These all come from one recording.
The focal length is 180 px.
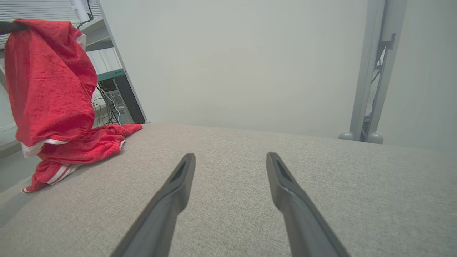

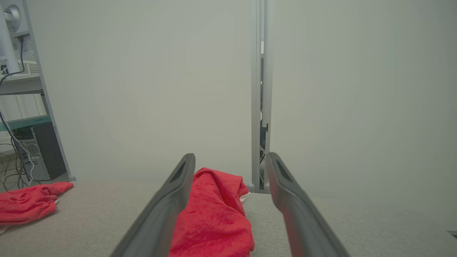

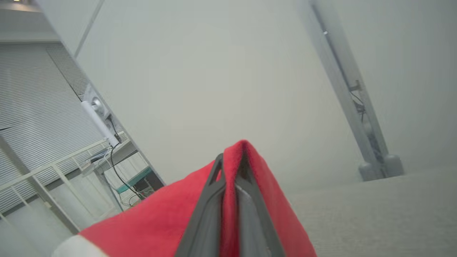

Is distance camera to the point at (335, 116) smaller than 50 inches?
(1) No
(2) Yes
(2)
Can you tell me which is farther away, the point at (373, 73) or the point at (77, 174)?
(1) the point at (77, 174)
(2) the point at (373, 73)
(1)
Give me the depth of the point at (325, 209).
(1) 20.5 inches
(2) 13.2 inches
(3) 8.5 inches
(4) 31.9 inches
(2)
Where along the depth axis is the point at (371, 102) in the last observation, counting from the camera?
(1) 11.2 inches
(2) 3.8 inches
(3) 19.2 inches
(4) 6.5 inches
(3)
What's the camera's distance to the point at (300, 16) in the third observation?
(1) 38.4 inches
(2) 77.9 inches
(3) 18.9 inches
(3)
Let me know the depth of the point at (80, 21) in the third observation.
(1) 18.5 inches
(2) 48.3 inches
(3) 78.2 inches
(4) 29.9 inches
(4)
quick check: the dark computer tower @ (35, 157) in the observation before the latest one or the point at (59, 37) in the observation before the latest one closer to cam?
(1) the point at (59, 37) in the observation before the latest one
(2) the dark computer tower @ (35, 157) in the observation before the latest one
(1)
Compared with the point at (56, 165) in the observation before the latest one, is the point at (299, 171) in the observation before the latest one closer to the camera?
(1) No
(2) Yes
(2)
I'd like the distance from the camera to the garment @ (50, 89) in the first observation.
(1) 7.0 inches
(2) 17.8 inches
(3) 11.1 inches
(3)
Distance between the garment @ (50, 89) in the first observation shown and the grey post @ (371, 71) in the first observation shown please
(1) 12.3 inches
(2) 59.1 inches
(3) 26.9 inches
(3)
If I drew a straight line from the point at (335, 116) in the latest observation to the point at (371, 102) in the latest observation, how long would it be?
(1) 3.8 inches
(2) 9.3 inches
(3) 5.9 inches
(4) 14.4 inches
(1)
